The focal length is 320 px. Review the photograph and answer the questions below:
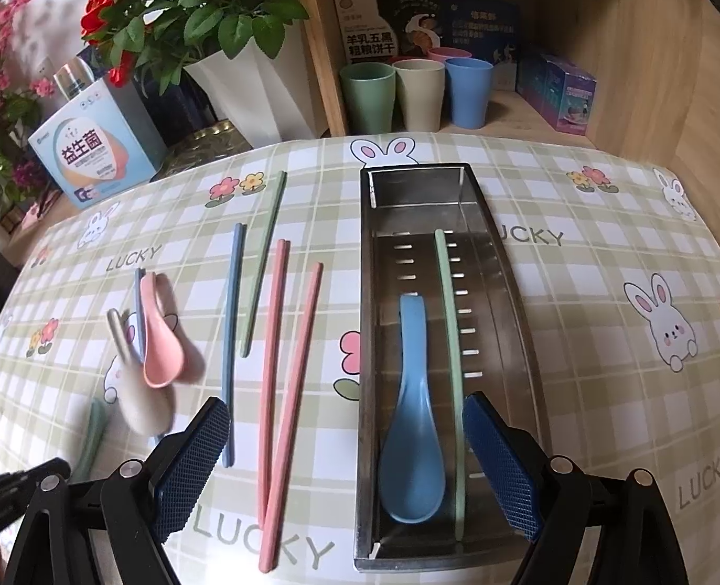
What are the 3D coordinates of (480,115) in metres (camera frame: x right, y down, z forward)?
(0.182, -0.267, 0.409)

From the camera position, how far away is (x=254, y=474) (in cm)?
16.9

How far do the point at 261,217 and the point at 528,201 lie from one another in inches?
10.63

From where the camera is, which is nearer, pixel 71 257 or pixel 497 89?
pixel 71 257

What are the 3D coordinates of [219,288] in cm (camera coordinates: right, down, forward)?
(-12.1, -0.5, 26.2)

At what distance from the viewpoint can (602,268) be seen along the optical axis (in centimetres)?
22.8

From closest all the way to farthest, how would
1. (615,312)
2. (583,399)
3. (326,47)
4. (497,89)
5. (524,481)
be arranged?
(524,481), (583,399), (615,312), (326,47), (497,89)

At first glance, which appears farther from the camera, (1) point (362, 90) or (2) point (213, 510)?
(1) point (362, 90)

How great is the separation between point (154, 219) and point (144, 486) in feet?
1.284

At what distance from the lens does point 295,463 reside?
0.173 meters

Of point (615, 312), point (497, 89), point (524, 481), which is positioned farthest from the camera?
point (497, 89)

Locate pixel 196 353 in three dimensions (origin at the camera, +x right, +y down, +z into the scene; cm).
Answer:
(-12.7, 4.6, 22.7)

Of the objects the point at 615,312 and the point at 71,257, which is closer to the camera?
the point at 615,312

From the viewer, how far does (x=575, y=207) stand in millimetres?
276

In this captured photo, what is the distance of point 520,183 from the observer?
0.303 metres

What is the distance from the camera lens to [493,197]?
291 millimetres

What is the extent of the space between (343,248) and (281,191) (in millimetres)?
120

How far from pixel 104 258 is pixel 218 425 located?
0.384 m

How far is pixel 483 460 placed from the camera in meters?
0.088

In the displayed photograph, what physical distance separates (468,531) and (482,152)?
0.371 meters

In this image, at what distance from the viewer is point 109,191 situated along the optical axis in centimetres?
49.7

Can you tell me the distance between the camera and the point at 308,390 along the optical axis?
20.0 cm

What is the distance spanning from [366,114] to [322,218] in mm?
187
